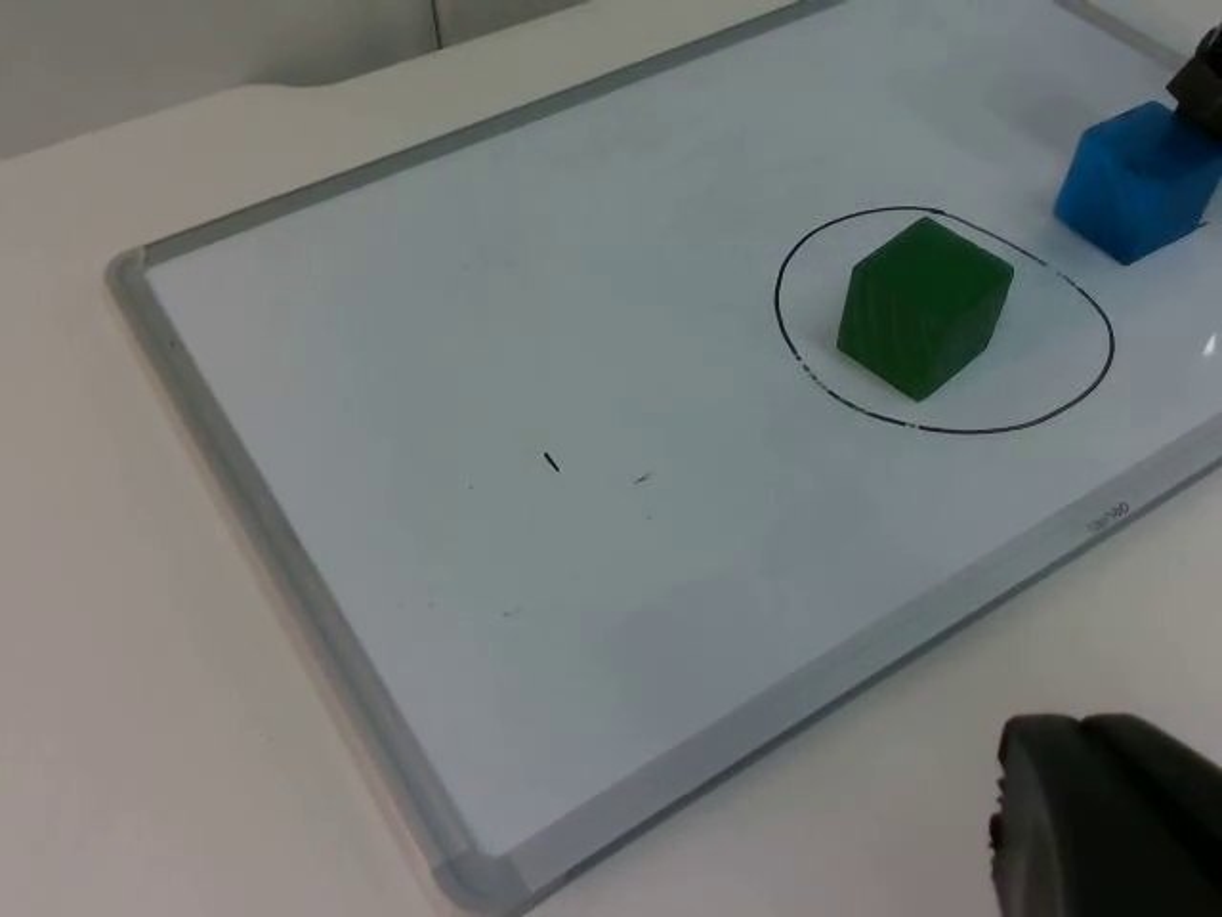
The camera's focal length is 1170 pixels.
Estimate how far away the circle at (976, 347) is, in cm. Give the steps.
Real size ≈ 15.4 cm
Edges: (789, 254), (1081, 400)
Size in pixels = √((1081 − 789)² + (400 − 254)²) = 326 px
Distance from the camera = focal length × real size ÷ size in pixels = 1170 × 15.4 ÷ 326 = 55.3 cm
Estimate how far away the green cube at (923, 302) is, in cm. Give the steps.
Real size ≈ 6.7 cm
Edges: (880, 377), (961, 238)
Size in pixels = √((961 − 880)² + (377 − 238)²) = 161 px
Distance from the camera = focal length × real size ÷ size in pixels = 1170 × 6.7 ÷ 161 = 48.7 cm
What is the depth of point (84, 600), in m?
0.458
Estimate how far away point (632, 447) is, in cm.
50.1
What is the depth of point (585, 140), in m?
0.647
